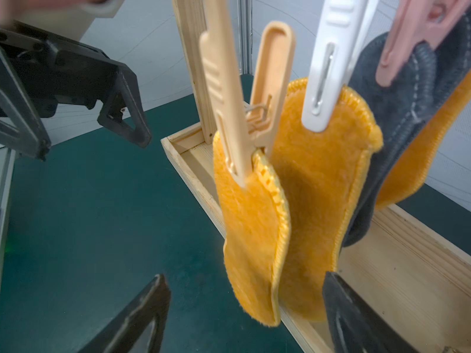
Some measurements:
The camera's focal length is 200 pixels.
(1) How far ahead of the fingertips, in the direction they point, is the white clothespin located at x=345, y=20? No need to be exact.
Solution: Approx. 1 in
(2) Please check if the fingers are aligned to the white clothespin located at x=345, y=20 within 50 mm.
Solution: Nope
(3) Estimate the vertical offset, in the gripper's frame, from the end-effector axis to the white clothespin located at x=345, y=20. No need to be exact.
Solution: 4 in up
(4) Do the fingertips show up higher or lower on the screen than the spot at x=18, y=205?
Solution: Lower
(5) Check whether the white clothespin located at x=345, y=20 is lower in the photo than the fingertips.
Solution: Nope
